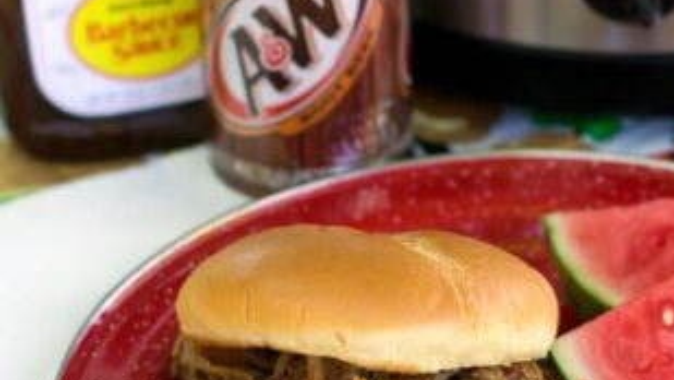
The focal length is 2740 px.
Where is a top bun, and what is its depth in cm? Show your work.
Location: (369, 300)
Endpoints: (182, 291), (557, 309)
Apparent size = sqrt((557 - 182)^2 + (309 - 291)^2) = 375 px
Real size ≈ 10.0 cm
Depth = focal length * real size / apparent size = 2740 * 10.0 / 375 = 73.1 cm
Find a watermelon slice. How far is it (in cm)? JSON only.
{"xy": [653, 241], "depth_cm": 82.0}
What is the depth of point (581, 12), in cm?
88.5
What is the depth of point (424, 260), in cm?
74.2
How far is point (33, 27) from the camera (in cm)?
89.3
